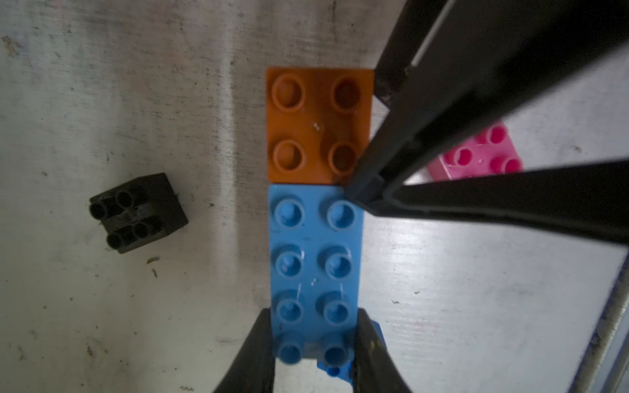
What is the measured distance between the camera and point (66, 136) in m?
0.124

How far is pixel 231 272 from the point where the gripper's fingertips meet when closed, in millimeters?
69

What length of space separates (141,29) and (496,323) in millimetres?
264

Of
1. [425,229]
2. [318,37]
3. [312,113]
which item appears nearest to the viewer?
[312,113]

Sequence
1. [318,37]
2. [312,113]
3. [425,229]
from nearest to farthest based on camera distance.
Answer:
1. [312,113]
2. [318,37]
3. [425,229]

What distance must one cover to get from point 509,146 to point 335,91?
0.091 meters

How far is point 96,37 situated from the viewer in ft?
0.371

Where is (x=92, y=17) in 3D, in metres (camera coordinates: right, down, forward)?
(-0.112, -0.085, 0.111)

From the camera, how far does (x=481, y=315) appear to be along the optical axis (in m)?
0.143

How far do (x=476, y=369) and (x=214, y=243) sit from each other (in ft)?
0.643

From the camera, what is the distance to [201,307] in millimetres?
146

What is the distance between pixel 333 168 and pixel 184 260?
4.76 inches

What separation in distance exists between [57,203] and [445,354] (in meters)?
0.267

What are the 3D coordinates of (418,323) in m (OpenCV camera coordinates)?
(0.070, 0.079, 0.145)

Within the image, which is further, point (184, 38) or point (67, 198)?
point (67, 198)

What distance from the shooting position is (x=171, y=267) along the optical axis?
14.1cm

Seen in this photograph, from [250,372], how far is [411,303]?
0.379 feet

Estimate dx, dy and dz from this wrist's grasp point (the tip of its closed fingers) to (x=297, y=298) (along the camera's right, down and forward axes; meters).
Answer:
(-0.006, -0.016, -0.016)

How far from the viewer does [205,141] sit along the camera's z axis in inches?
4.84

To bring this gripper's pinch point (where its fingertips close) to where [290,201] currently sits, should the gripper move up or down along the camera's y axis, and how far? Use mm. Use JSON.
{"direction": "up", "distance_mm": 49}

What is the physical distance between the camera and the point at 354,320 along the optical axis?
3.22 inches

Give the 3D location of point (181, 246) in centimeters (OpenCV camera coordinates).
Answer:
(-8.2, 3.0, 13.7)

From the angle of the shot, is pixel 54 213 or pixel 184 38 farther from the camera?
pixel 54 213

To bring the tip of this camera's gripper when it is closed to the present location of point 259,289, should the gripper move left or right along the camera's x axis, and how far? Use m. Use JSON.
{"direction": "left", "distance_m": 0.035}

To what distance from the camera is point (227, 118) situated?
0.120 m

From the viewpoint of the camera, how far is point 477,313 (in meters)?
0.143
